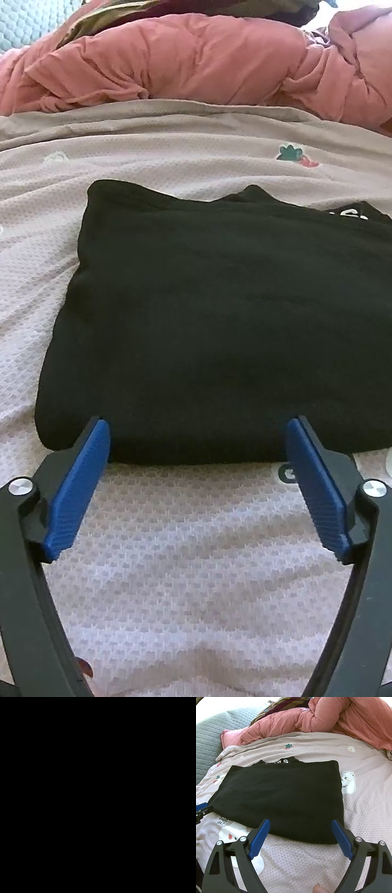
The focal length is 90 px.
> In this picture, how far from the camera is point (263, 818)? In mm, please.
164 millimeters.
> Check if point (367, 821) is closer to camera than point (298, 749). Answer yes or no.
Yes.
> Depth of point (329, 747) from the viewer? In mm, please.
331 millimeters.
